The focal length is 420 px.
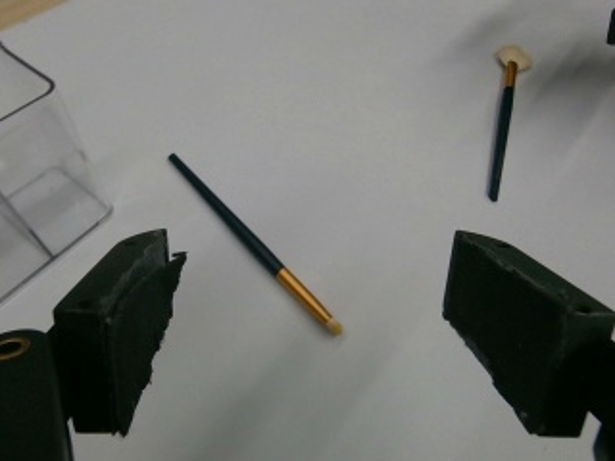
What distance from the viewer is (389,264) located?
232mm

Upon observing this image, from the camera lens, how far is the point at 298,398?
7.43 inches

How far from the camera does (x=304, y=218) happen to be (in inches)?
9.60

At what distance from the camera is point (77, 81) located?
11.61 inches

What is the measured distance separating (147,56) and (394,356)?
0.282 m

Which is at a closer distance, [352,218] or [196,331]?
[196,331]

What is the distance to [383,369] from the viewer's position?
0.200 m

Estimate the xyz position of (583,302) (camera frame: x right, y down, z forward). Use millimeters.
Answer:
(45, 12, 72)

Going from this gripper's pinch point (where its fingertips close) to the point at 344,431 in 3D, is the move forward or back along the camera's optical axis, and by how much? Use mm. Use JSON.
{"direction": "forward", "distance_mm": 69}

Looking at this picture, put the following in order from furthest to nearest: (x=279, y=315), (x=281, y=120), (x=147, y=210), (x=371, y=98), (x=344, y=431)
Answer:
(x=371, y=98)
(x=281, y=120)
(x=147, y=210)
(x=279, y=315)
(x=344, y=431)

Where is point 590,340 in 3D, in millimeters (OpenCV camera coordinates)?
(45, 18, 71)

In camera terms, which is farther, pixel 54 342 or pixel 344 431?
pixel 344 431

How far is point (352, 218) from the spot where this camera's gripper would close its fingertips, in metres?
0.136

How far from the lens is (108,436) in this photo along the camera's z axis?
0.171 meters

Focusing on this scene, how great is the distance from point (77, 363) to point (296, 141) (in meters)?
0.230

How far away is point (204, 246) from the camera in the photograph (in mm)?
227

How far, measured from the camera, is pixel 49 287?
0.672 ft

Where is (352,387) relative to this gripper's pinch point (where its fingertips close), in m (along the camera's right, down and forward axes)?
(0.020, 0.065, 0.080)

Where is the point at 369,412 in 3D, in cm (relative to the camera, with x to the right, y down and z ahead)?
(2.8, 8.1, 18.9)

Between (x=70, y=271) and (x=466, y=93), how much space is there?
0.294m

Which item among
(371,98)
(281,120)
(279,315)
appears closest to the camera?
(279,315)

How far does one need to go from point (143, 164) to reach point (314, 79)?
143 millimetres

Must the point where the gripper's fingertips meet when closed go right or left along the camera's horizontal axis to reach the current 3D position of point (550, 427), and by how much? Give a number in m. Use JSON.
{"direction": "right", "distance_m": 0.042}

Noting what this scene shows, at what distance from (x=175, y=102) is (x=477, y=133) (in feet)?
0.693

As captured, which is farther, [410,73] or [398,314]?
[410,73]

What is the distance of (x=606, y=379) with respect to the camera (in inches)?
2.82

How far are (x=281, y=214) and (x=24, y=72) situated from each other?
0.471ft
